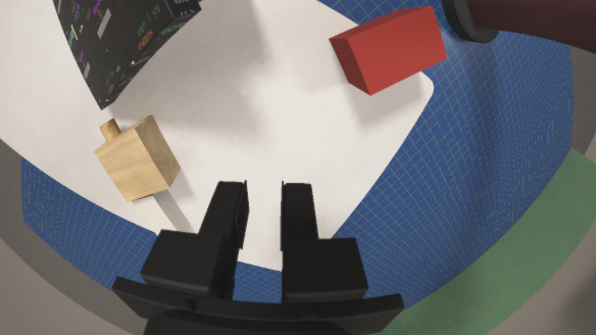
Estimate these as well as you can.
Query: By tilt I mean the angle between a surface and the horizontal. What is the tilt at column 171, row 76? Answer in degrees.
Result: 0
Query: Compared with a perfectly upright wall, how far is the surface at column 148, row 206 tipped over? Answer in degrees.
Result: 90
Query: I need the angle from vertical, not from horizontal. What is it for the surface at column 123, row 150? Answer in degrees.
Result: 90
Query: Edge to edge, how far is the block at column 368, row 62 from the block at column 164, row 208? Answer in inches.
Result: 8.7
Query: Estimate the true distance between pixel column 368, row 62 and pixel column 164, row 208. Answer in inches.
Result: 9.3
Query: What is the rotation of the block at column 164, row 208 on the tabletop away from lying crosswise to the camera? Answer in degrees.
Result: 75
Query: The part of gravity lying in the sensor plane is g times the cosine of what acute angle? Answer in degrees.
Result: 58
